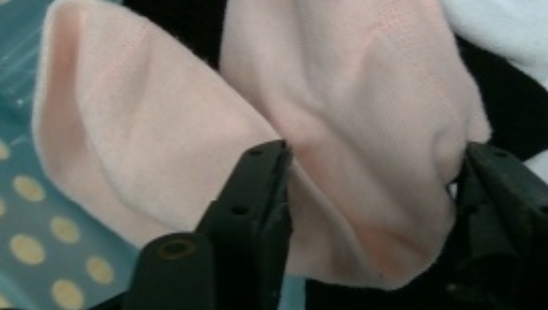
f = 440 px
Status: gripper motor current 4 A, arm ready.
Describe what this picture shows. A black two-jaw gripper reaches around pale pink socks lying on black fabric, with white fabric to the right and a blue surface with pale dots to the left.
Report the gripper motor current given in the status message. 4 A
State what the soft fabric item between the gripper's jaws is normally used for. It is worn on the foot to keep it warm and comfortable.
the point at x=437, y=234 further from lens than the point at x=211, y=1 No
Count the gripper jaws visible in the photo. Two jaws
